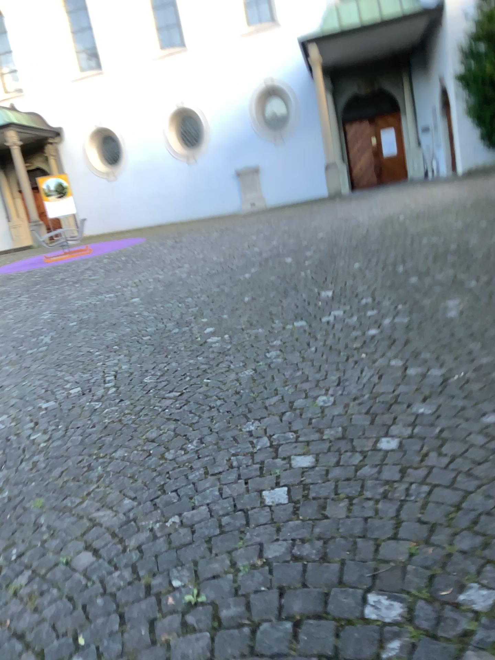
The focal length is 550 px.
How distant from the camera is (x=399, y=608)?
1.47 m

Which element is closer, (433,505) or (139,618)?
(139,618)

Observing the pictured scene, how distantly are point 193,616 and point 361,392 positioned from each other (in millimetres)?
1464

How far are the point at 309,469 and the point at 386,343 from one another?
134 centimetres

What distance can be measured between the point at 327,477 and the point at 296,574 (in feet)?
1.71

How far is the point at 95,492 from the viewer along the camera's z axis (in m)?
2.49

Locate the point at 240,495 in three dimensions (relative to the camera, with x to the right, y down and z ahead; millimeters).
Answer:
(-26, 686, 2184)

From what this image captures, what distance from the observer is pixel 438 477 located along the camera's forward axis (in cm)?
195

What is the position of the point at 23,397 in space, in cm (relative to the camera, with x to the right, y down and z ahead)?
(-162, 54, 397)

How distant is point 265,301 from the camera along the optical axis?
4965 mm

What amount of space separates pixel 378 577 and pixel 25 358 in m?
4.11

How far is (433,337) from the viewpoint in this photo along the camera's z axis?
3211 mm

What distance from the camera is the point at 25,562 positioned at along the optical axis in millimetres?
2090

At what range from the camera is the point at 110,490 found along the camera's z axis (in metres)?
2.48

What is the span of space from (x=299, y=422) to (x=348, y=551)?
96 cm

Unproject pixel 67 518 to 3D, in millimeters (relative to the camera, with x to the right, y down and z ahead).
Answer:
(-760, 829, 2324)

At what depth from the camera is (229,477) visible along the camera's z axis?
2340 mm

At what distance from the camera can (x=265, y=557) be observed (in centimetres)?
178

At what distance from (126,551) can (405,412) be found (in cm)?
131
